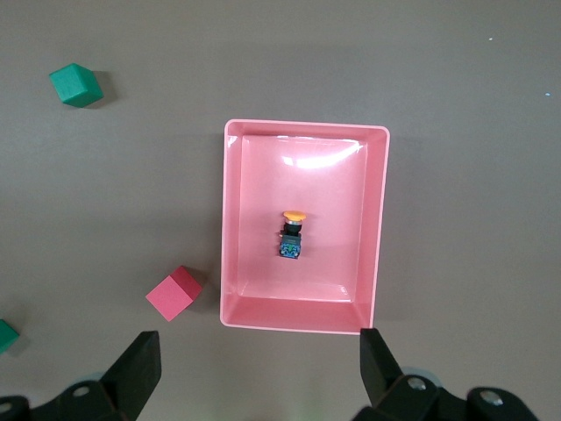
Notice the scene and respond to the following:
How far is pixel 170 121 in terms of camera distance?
594 millimetres

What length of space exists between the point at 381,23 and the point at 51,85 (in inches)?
22.87

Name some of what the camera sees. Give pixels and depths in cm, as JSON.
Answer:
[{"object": "pink tray", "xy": [232, 220], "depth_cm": 56.6}, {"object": "toppled button", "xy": [291, 235], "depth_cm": 57.8}]

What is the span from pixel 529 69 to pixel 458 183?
8.44 inches

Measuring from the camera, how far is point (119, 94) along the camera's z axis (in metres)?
0.591

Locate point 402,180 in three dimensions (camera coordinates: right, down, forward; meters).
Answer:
(0.209, -0.055, 0.590)

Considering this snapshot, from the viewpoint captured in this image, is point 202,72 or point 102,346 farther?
point 102,346

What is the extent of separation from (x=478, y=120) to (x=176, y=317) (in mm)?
647

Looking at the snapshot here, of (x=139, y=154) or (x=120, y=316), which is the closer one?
(x=139, y=154)

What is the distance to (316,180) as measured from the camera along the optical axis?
1.954ft

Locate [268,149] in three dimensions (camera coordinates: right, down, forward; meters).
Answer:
(-0.024, -0.109, 0.592)

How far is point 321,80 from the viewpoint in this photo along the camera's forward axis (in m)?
0.573

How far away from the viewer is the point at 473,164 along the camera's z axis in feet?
1.907

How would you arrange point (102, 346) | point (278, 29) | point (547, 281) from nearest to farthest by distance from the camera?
point (278, 29) < point (547, 281) < point (102, 346)

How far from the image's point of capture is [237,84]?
1.904 feet

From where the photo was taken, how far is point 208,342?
0.651 meters

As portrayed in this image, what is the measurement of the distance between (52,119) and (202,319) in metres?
0.455

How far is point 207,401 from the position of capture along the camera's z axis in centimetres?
67.0
